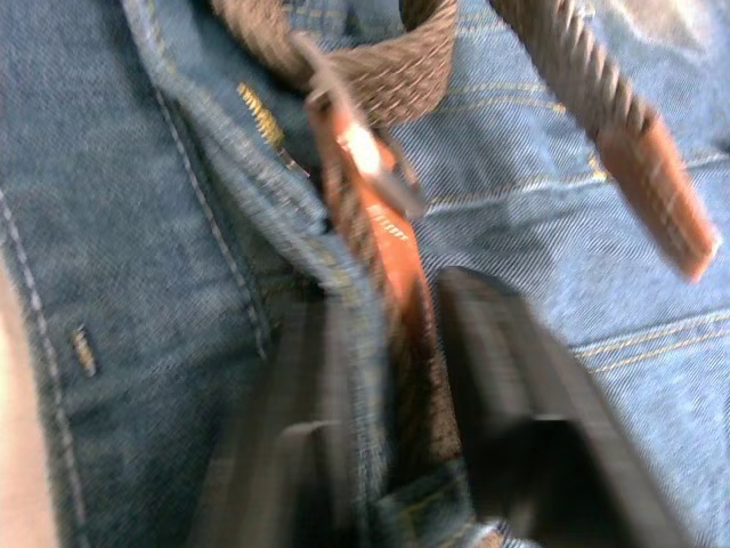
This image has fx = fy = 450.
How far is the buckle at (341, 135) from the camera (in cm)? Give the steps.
True size ≈ 1.1 cm
Endpoints: (320, 153), (365, 117)
Size in pixels = √((365 − 320)² + (153 − 117)²) = 58 px
Depth = focal length × true size ÷ size in pixels = 450 × 1.1 ÷ 58 = 8.5 cm
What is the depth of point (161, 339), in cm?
8.6
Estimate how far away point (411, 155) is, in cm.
12.8
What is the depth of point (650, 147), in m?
0.105
